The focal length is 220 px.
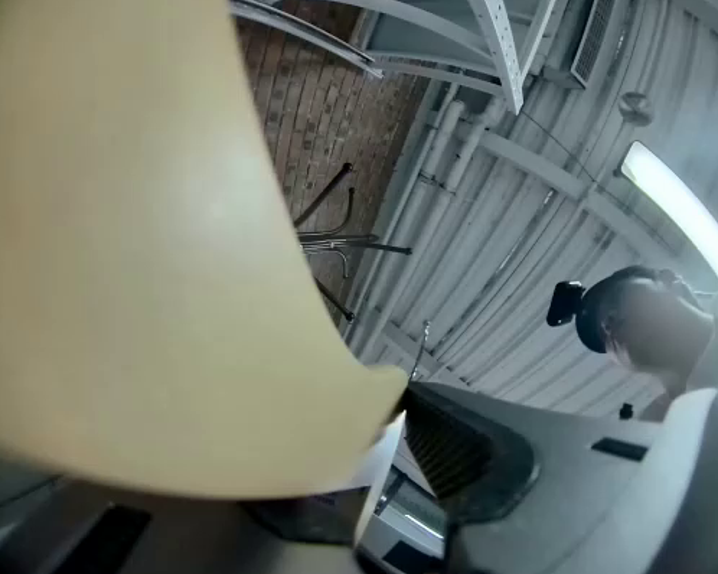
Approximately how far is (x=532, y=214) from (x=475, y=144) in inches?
25.93

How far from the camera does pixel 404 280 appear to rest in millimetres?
1669

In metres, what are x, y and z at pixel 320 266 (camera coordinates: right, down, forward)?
(-0.274, -0.148, 1.544)

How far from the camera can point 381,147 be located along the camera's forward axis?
3.808ft

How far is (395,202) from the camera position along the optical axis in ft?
5.006

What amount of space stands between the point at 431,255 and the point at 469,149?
958mm

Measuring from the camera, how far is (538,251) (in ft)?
4.044

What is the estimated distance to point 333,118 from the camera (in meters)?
0.832

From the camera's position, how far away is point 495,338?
5.462 feet

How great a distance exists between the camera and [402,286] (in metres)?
1.706

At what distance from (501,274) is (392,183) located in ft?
3.557

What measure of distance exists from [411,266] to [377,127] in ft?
3.133

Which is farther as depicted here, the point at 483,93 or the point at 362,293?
the point at 362,293

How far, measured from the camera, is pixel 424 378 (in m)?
2.205

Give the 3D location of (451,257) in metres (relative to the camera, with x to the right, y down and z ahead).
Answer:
(0.773, -0.243, 1.697)

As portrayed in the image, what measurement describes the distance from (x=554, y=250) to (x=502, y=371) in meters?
1.191

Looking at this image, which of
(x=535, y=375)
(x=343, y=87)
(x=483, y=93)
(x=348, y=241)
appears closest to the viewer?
(x=348, y=241)

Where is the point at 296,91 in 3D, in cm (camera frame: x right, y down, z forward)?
(-25.5, -73.8, 64.1)

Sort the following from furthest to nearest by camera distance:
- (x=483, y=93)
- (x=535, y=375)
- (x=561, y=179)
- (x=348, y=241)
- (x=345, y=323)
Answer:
(x=345, y=323), (x=535, y=375), (x=483, y=93), (x=561, y=179), (x=348, y=241)

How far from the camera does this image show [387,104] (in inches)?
37.47

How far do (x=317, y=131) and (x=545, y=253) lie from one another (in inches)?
61.81

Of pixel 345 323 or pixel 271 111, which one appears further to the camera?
pixel 345 323
